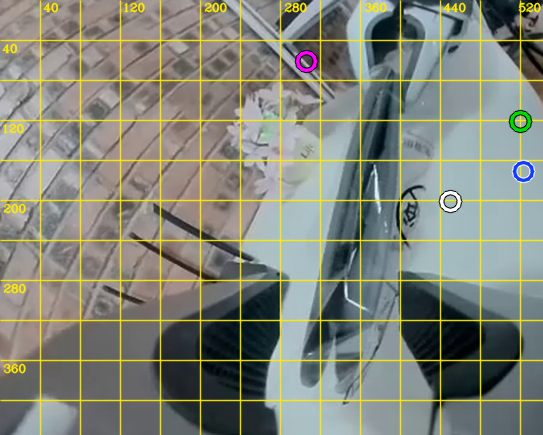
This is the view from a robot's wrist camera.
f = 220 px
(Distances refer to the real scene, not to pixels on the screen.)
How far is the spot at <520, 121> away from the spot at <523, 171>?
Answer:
~7.1 centimetres
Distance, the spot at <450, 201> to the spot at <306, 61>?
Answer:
~85.5 centimetres
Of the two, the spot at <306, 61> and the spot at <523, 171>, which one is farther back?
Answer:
the spot at <306, 61>
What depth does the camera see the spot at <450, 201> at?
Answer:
~17.3 centimetres
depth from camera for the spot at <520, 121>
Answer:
~11.6 centimetres
